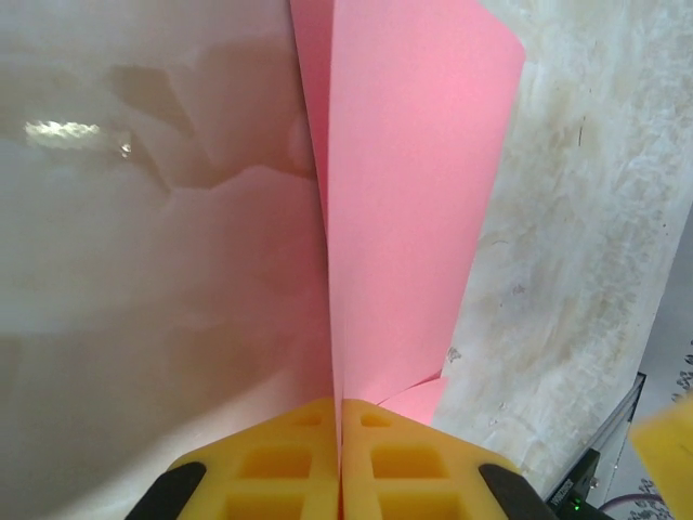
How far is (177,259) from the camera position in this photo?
0.266ft

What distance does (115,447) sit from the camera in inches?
3.26

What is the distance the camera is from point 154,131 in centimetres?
7.2

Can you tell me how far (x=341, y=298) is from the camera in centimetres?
11.6

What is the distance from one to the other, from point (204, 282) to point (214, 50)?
1.71 inches

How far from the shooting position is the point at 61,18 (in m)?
0.059

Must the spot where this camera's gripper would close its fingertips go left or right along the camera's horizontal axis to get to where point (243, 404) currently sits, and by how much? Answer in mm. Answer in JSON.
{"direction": "left", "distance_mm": 24}

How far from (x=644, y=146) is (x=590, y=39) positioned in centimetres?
14.3

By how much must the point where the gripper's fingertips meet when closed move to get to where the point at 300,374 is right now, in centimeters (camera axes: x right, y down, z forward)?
(-1.1, -0.5, 1.9)

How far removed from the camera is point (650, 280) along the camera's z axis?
1.401 feet

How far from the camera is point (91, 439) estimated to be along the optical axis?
0.260 ft

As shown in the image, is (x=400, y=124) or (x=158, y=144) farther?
(x=400, y=124)

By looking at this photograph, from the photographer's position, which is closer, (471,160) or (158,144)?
(158,144)

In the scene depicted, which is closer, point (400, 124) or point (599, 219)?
point (400, 124)

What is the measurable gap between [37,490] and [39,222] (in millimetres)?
48

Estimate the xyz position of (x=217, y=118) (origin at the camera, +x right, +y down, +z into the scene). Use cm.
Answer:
(-2.3, -2.7, 7.9)

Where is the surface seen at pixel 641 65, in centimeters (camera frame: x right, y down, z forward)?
(16.8, -11.0, 23.4)

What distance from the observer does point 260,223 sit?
0.301ft

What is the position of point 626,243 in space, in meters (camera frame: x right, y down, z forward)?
(0.217, -0.015, 0.319)

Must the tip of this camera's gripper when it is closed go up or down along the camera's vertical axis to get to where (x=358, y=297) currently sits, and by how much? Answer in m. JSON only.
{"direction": "up", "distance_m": 0.025}

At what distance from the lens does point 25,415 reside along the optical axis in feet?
0.231

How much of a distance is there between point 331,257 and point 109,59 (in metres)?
0.063

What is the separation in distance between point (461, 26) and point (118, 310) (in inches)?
4.44

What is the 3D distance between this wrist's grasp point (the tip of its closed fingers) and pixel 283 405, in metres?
0.024

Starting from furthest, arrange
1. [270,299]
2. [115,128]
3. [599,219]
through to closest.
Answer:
[599,219] > [270,299] > [115,128]

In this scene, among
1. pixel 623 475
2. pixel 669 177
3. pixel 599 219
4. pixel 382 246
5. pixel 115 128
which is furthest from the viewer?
pixel 623 475

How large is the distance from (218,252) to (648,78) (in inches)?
11.11
